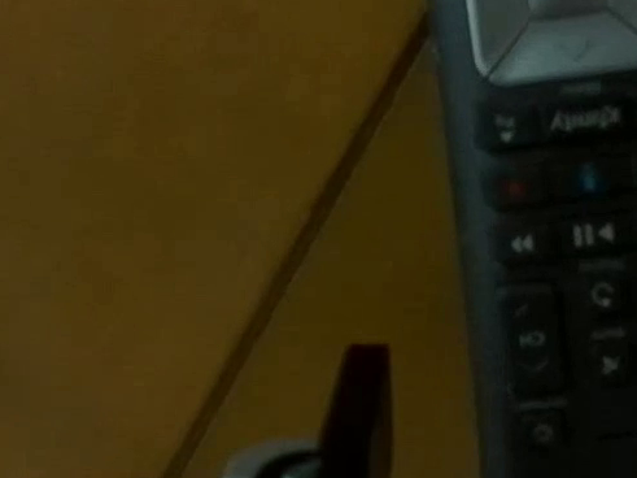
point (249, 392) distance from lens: 0.201 m
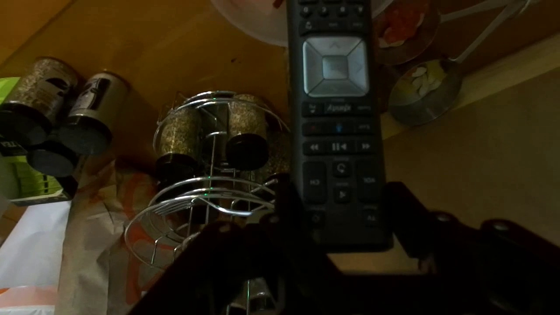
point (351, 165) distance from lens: 0.161 m
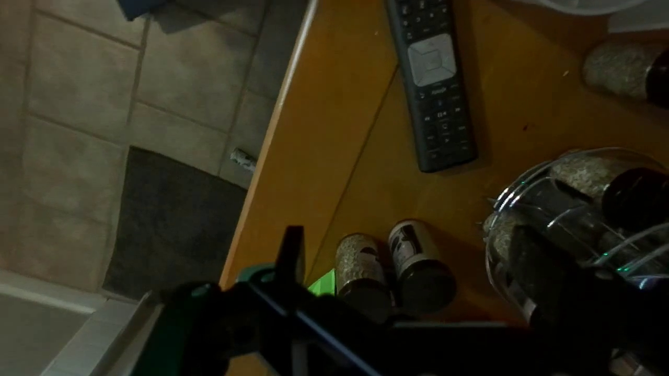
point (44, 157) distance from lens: 1.257 m
